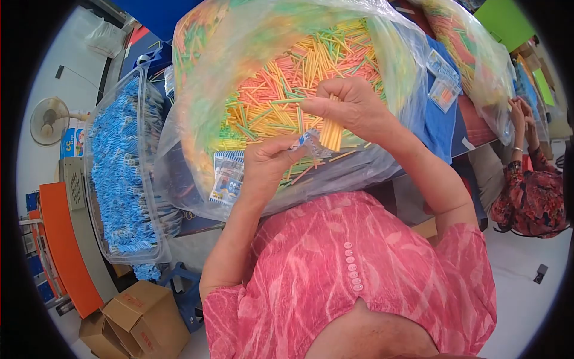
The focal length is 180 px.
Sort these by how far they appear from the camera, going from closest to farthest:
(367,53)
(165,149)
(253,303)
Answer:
(253,303)
(165,149)
(367,53)

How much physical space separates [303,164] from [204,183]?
215 millimetres

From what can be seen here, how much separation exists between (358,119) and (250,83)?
0.246 metres

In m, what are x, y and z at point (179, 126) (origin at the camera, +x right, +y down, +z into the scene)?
(-0.180, -0.084, 0.227)

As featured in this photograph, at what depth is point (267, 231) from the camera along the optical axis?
342 mm

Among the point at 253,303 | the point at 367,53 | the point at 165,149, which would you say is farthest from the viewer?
the point at 367,53

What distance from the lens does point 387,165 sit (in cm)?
34.5

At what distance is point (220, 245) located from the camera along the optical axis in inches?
10.73

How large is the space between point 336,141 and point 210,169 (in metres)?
0.263

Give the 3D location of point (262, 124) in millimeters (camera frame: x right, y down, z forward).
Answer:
(-72, -115, 352)

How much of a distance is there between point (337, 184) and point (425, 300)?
26.0 cm

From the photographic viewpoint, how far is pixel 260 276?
0.787 ft

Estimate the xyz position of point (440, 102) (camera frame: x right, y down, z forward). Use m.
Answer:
(0.386, -0.216, 0.355)

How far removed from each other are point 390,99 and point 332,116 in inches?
8.90

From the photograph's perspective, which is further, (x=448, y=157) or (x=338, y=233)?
(x=448, y=157)

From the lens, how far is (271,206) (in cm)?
34.9

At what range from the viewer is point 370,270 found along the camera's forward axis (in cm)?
20.3

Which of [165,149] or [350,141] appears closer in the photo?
[165,149]

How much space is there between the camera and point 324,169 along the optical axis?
375mm

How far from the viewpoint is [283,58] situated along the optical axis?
12.75 inches

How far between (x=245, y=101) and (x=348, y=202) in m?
0.278

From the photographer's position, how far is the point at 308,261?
22.4cm

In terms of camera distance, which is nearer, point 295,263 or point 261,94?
point 295,263
